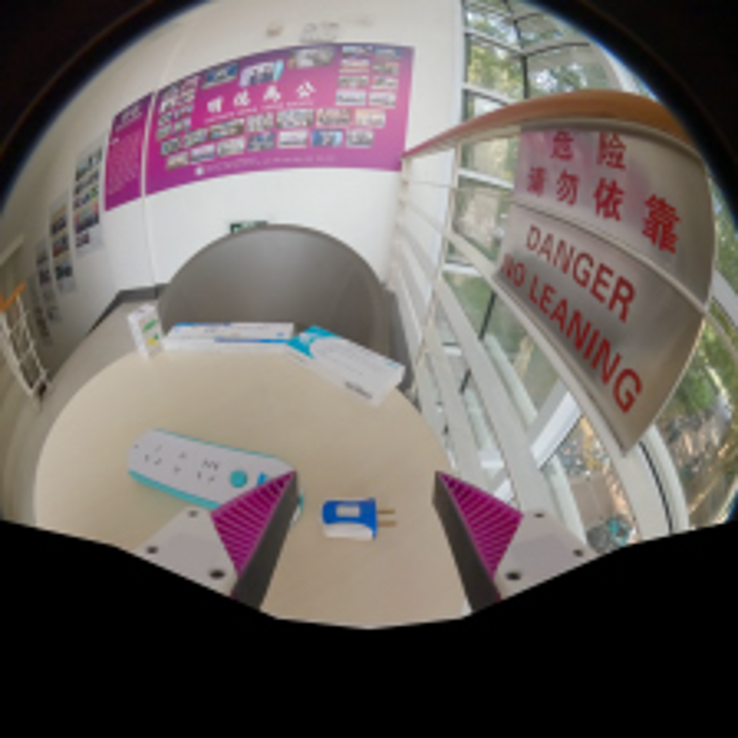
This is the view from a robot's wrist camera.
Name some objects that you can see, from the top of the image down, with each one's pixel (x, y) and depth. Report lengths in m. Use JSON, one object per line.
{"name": "gray chair", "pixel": [304, 278], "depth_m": 0.964}
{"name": "small white box", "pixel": [146, 327], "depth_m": 0.350}
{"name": "small white box", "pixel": [232, 337], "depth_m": 0.401}
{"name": "small white box", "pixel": [370, 377], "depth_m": 0.355}
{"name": "white power strip", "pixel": [199, 472], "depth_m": 0.213}

